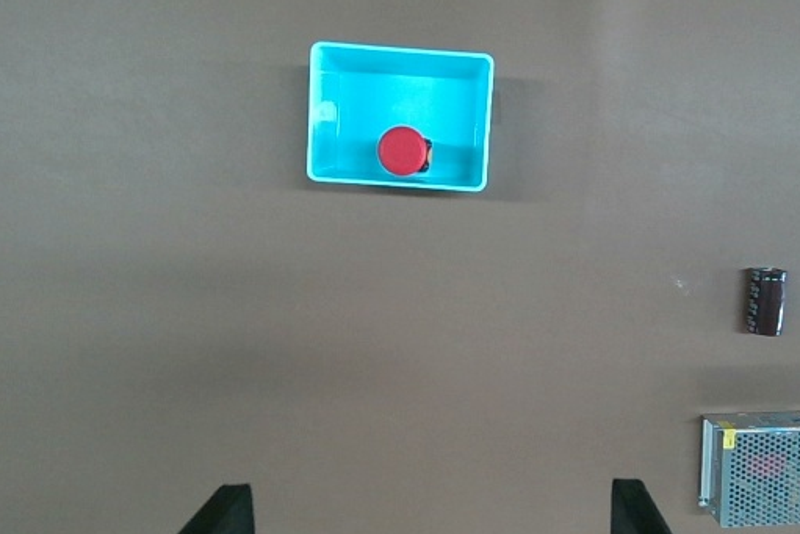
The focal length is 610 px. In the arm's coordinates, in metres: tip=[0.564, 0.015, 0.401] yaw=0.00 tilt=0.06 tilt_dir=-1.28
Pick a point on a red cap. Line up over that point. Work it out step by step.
Red cap: at (401, 146)
Spot straight below the gripper: (456, 271)
Error right in the image ≈ -0.040 m
Error up in the image ≈ 0.112 m
Image right, in the arm's axes = (cos(yaw), sin(yaw)) = (cos(0.00), sin(0.00)) = (1.000, 0.000)
Image up, in the arm's axes = (-sin(yaw), cos(yaw)) = (0.000, 1.000)
Move = error right × image right + error up × image up = -0.040 × (1.000, 0.000) + 0.112 × (0.000, 1.000) = (-0.040, 0.112) m
Target = tip + move = (0.564, 0.015) + (-0.040, 0.112) = (0.524, 0.127) m
Distance to move = √((-0.040)² + 0.112²) = 0.119 m
Lined up before moving (within 0.02 m)? 0.119 ≥ 0.02, so no
